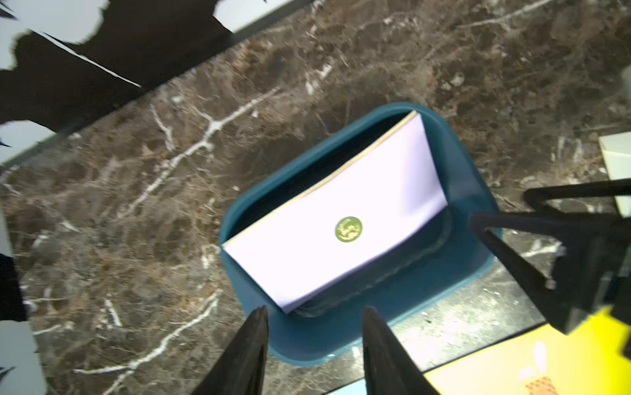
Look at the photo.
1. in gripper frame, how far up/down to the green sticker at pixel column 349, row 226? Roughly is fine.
The gripper's vertical error to the green sticker at pixel column 349, row 226, expressed in its own frame, is 5 cm down.
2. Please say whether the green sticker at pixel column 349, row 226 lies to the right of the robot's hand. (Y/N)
Y.
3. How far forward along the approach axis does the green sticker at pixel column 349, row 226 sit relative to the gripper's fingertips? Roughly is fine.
13 cm or so.
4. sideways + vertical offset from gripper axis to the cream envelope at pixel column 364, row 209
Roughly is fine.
To line the gripper up with the cream envelope at pixel column 364, row 209 in its own frame, it should move 6 cm right and 3 cm down.
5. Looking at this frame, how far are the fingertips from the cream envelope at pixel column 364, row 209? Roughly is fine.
About 14 cm from the cream envelope at pixel column 364, row 209.
